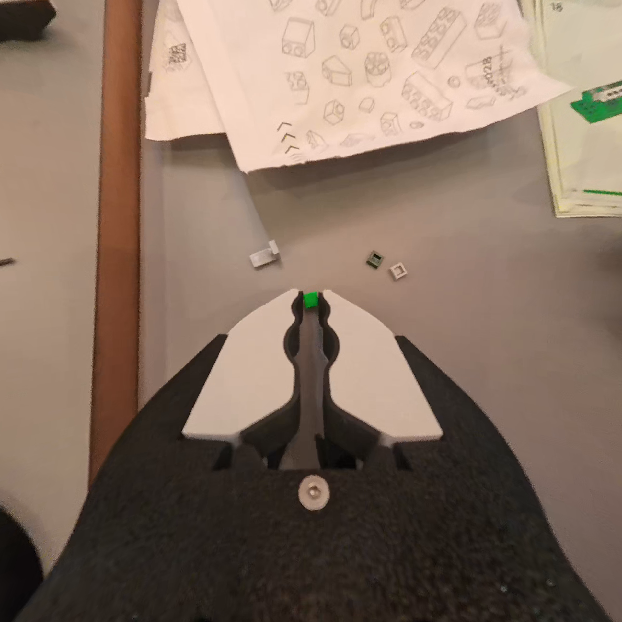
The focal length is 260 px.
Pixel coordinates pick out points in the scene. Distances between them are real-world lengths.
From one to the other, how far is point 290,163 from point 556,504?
230 millimetres

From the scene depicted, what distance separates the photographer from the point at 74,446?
0.11 m

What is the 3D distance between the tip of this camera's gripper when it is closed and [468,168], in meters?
0.13

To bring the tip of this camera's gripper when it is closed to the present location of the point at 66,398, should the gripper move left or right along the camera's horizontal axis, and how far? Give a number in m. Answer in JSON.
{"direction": "left", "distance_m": 0.104}

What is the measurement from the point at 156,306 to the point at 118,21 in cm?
16.3

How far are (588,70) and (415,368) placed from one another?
26.5cm

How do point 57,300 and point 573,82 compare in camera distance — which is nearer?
point 57,300

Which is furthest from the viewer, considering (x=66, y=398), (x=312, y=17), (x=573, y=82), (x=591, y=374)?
(x=573, y=82)

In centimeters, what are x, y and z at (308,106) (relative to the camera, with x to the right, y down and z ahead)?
(-0.1, -10.8, 13.8)

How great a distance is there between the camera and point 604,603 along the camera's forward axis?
13.6cm

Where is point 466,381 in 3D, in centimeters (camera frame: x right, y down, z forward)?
(8.9, 4.1, 15.0)

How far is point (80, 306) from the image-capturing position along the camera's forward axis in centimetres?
11.6

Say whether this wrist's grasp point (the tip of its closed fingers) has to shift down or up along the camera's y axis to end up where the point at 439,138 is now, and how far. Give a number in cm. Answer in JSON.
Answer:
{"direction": "up", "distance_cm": 10.4}

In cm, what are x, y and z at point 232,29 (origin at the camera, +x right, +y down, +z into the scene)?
(-4.1, -14.8, 13.7)

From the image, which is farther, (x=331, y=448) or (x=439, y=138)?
(x=439, y=138)

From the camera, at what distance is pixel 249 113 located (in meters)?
0.14

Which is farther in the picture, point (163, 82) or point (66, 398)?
point (163, 82)

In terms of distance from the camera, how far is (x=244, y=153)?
14.0 cm

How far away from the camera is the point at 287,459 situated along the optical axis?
0.457ft

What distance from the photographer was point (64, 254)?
0.12 meters

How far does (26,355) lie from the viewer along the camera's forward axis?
4.42 inches

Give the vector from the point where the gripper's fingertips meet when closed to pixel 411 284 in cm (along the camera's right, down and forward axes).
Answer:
(6.0, -0.7, 1.3)

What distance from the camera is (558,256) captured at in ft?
0.54

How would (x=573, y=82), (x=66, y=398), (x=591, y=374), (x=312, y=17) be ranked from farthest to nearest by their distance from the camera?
1. (x=573, y=82)
2. (x=591, y=374)
3. (x=312, y=17)
4. (x=66, y=398)

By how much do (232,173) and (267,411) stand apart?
14.9cm

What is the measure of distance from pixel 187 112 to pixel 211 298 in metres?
0.10

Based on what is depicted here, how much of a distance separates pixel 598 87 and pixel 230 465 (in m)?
0.31
